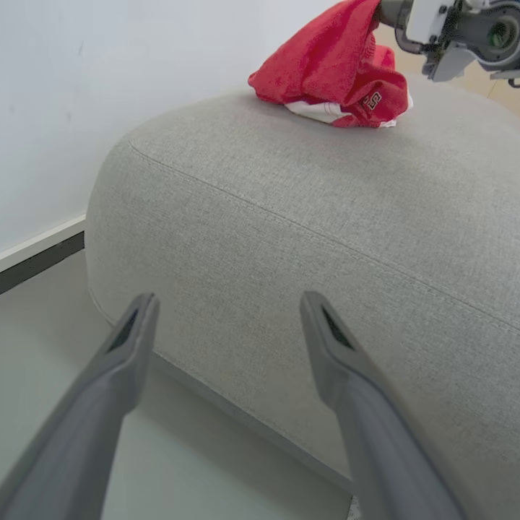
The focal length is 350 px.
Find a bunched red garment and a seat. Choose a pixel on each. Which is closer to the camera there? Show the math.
Bunched red garment: pixel (336, 72), depth ≈ 33.5 cm
Seat: pixel (375, 260), depth ≈ 27.4 cm
Depths: 27.4 < 33.5
Closer: seat
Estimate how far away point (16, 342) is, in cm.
52.5
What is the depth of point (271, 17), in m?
0.903
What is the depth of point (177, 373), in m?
0.430
